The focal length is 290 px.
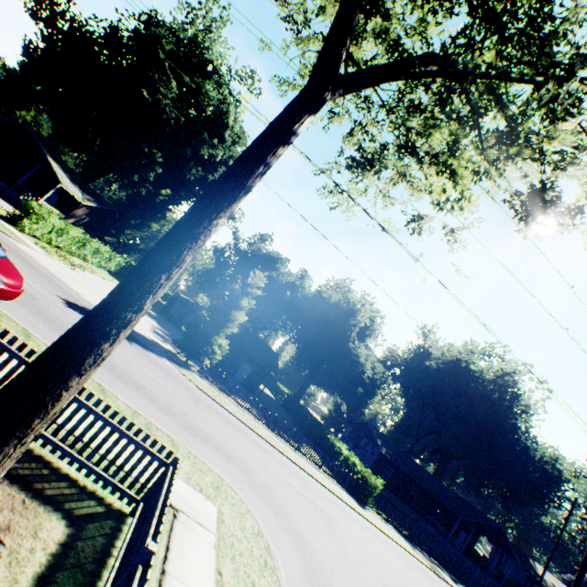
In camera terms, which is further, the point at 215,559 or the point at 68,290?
the point at 68,290

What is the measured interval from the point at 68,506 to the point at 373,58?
16263 mm

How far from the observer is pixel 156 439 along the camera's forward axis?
19.6 ft

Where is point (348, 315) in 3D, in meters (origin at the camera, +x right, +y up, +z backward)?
(8.27, -3.21, -43.72)

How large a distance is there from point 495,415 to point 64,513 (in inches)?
2588

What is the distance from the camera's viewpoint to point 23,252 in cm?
1627

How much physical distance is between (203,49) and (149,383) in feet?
127

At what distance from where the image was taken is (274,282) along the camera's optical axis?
55531 millimetres

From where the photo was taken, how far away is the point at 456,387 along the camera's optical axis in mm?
57844

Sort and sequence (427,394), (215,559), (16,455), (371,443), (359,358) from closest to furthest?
(16,455) < (215,559) < (359,358) < (371,443) < (427,394)

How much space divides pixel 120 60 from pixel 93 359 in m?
41.0

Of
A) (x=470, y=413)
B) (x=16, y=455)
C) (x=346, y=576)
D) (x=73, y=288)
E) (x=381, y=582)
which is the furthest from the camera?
(x=470, y=413)

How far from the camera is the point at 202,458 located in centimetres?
1007

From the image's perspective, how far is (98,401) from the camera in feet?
18.9

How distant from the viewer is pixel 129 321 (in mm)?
4039

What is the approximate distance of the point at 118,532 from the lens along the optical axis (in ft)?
16.9

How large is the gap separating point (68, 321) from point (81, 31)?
3685 centimetres

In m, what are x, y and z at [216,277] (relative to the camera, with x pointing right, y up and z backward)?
(-17.65, 3.70, -67.62)

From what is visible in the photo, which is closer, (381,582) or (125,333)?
(125,333)

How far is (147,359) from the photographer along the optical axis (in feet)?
51.4

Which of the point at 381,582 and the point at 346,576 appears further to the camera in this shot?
the point at 381,582

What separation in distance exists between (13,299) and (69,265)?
15.6 metres

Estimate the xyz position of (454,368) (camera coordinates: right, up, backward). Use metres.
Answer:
(34.14, -15.85, -62.25)
